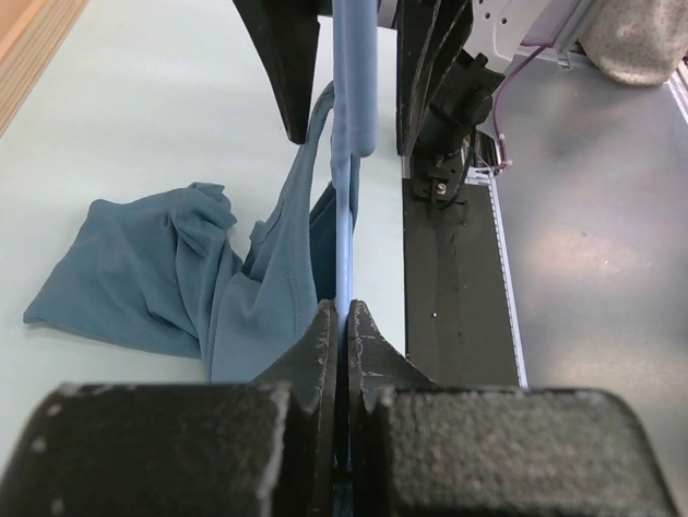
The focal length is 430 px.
- depth from camera for the table @ column 105, row 154
[millimetres] A rough figure will do. Answer in JSON.
- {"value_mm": 497}
- Check: the surface at column 547, row 216 nearer than 1000 mm to camera? Answer in JSON.
- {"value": true}
- i need the depth for the surface at column 549, row 202
[millimetres] A rough figure will do. Answer in JSON.
- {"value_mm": 571}
- From this vantage point, how far off is the surface at column 241, row 188, in millimetres? A rough figure will do. Answer in JSON.
- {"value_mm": 504}
- Find which of the surface at column 138, row 36 and the surface at column 561, row 308 lies farther from the camera. Answer in JSON.
- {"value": "surface at column 138, row 36"}
